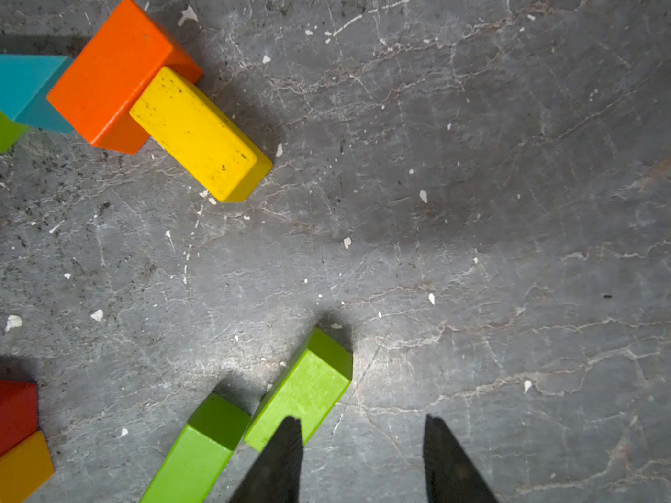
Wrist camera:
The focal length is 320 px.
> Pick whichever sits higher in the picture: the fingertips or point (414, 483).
the fingertips
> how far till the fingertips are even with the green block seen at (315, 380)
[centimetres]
~5.8 centimetres
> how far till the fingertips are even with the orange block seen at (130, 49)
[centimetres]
~10.6 centimetres
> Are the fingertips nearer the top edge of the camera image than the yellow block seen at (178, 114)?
no
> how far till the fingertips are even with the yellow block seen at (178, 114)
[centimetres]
~9.9 centimetres
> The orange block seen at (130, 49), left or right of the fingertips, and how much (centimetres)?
left: 11.1 centimetres
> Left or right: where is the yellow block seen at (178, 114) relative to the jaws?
left
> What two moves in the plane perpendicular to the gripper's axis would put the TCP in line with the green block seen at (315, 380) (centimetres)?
left: 2.9 centimetres, down: 4.4 centimetres
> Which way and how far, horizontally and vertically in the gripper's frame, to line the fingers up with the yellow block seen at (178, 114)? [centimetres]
left: 9.1 centimetres, up: 7.3 centimetres
